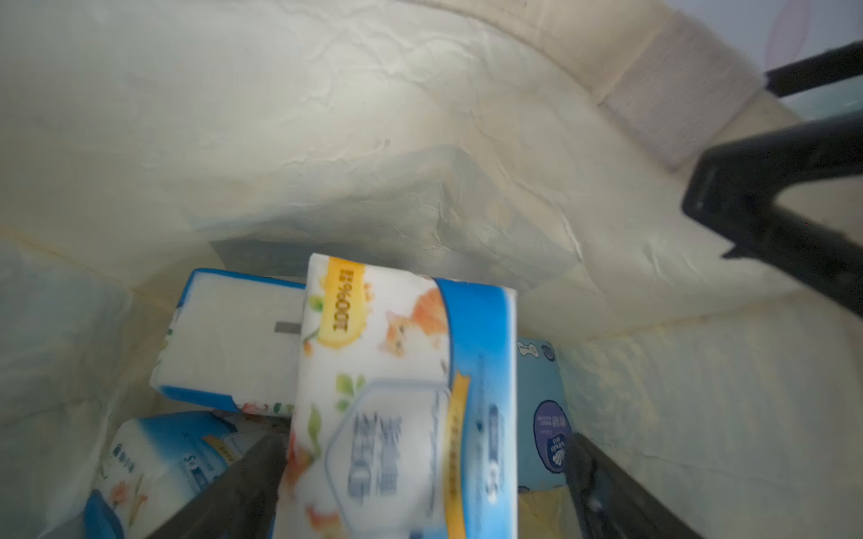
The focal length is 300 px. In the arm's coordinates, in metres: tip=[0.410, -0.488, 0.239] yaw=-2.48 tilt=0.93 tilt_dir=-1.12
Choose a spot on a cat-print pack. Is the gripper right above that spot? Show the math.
Cat-print pack: pixel (402, 444)
Where the gripper would land: (418, 443)
Offset right in the picture ≈ -0.005 m
Offset up in the picture ≈ 0.000 m
Picture right, in the arm's axes = (cos(yaw), sin(yaw)) = (cos(-2.48), sin(-2.48)) = (-0.789, -0.614)
Picture up, in the arm's axes = (-sin(yaw), cos(yaw)) = (0.614, -0.789)
Move = offset right * picture right + offset up * picture up = -0.005 * (-0.789, -0.614) + 0.000 * (0.614, -0.789) = (0.004, 0.003) m
New position = tip + move = (0.410, -0.488) + (0.004, 0.003) = (0.414, -0.485) m
Distance to move = sqrt(0.004^2 + 0.003^2) = 0.005 m
Lined up (within 0.02 m)? 0.005 < 0.02, so yes
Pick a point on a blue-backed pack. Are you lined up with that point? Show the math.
Blue-backed pack: pixel (544, 421)
Where the gripper would land: (418, 443)
Offset right in the picture ≈ 0.120 m
Offset up in the picture ≈ 0.008 m
Picture right, in the arm's axes = (cos(yaw), sin(yaw)) = (cos(-2.48), sin(-2.48)) = (-0.789, -0.614)
Picture up, in the arm's axes = (-sin(yaw), cos(yaw)) = (0.614, -0.789)
Move = offset right * picture right + offset up * picture up = 0.120 * (-0.789, -0.614) + 0.008 * (0.614, -0.789) = (-0.090, -0.080) m
New position = tip + move = (0.410, -0.488) + (-0.090, -0.080) = (0.320, -0.568) m
Distance to move = sqrt((-0.090)^2 + (-0.080)^2) = 0.120 m
Lined up (within 0.02 m)? 0.120 >= 0.02, so no
